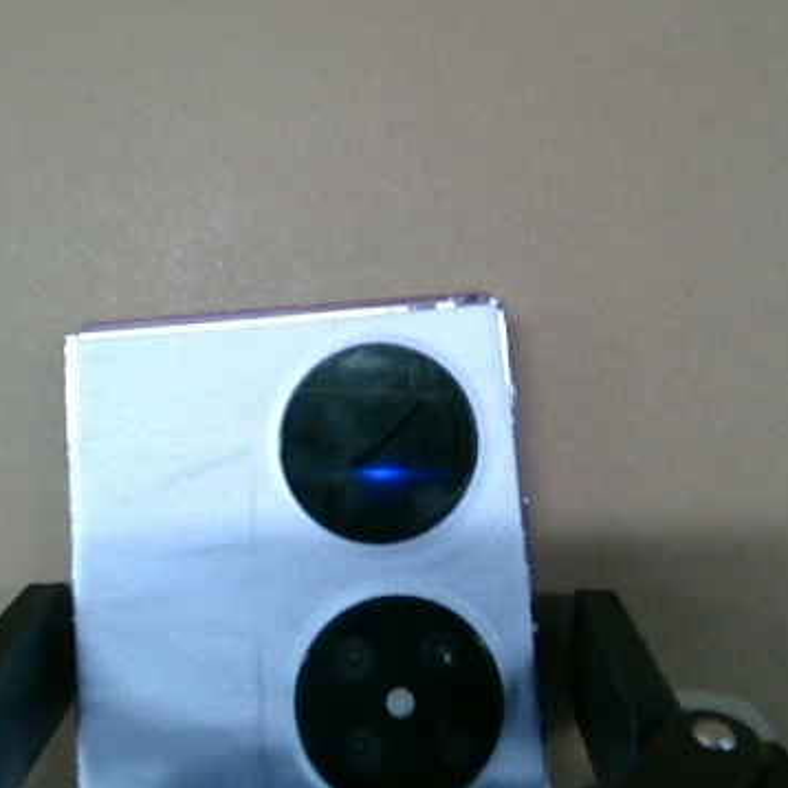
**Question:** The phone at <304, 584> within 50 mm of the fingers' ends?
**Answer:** yes

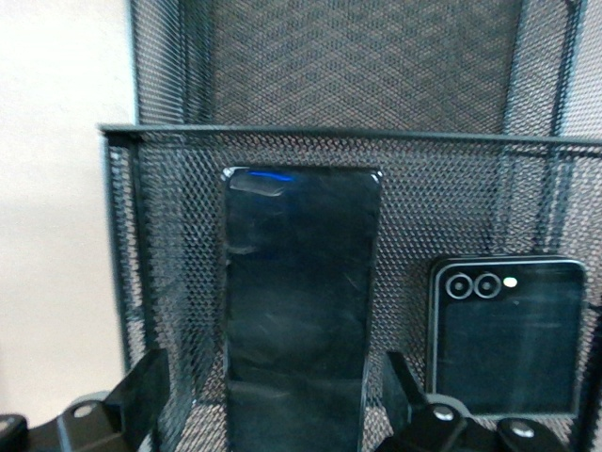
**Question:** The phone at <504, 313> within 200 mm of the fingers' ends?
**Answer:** yes

